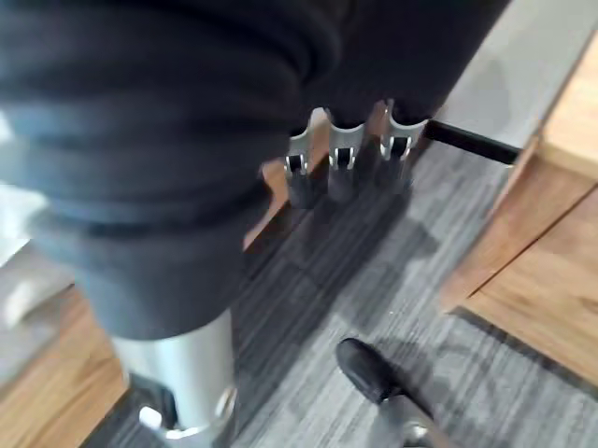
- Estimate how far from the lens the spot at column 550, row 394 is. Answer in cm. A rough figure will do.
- 68 centimetres
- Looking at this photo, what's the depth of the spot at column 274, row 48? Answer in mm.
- 81 millimetres
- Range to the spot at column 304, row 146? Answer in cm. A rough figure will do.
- 18 centimetres
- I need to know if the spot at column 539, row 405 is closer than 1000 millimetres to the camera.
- yes
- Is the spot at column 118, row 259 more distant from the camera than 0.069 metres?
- yes
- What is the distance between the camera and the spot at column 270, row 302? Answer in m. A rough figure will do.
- 0.96 metres
